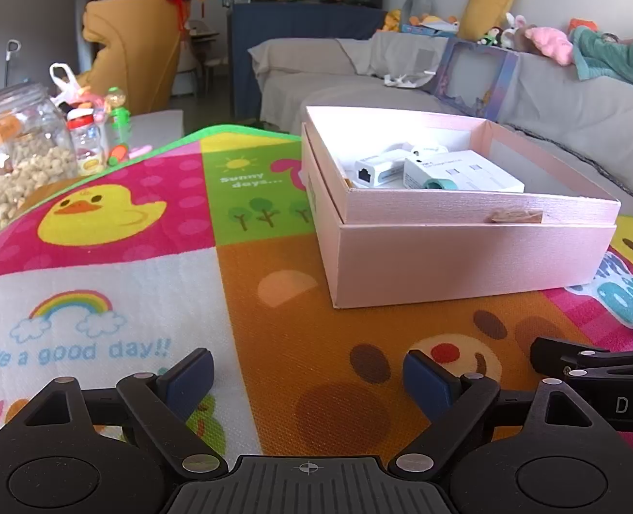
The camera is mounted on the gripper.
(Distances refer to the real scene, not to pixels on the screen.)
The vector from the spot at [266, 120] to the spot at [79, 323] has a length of one hundred seventy-seven centimetres.
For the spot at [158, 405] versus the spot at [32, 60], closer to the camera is the spot at [158, 405].
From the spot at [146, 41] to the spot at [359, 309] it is one hundred eighty-nine centimetres.
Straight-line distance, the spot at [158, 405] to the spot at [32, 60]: three hundred ninety-two centimetres.
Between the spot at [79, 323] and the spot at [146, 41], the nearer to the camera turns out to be the spot at [79, 323].
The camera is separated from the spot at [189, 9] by one hundred fifty-four centimetres.
